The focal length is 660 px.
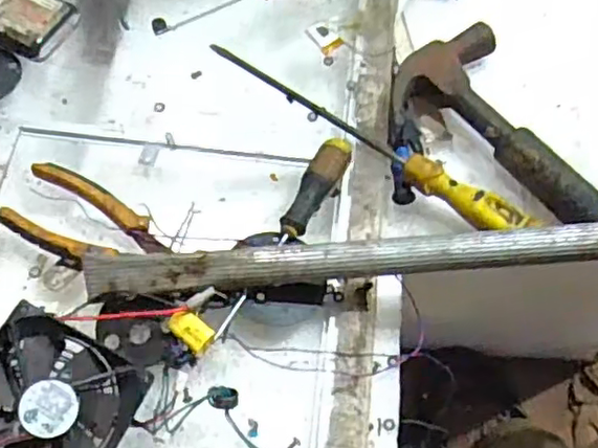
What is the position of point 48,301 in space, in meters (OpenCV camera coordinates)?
(-0.171, 0.054, 0.446)

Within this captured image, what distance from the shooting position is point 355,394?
0.427 m

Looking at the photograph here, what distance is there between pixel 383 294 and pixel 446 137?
0.148 metres

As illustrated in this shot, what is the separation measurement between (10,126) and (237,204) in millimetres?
189

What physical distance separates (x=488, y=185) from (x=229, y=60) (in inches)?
9.19

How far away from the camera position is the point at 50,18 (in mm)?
539

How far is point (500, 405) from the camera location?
0.696 meters

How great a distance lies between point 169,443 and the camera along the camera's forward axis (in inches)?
16.21

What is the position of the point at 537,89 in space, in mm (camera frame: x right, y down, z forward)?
(197, -110, 548)

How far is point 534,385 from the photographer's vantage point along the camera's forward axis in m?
0.703

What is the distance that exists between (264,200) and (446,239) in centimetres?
13.9

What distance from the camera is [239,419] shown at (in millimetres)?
415

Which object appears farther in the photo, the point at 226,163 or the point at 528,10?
the point at 528,10

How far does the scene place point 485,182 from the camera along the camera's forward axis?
1.683 ft

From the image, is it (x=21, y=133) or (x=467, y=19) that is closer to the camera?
(x=21, y=133)

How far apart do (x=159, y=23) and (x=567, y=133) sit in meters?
0.347

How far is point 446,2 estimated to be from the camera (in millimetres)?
602

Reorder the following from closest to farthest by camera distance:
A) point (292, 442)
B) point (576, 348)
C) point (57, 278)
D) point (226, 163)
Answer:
point (292, 442), point (57, 278), point (226, 163), point (576, 348)

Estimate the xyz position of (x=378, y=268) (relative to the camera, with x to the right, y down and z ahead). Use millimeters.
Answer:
(52, 30, 426)

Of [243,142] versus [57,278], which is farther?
[243,142]

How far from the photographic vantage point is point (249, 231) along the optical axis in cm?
47.5

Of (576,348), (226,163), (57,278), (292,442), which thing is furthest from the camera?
(576,348)

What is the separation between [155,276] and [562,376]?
1.619ft
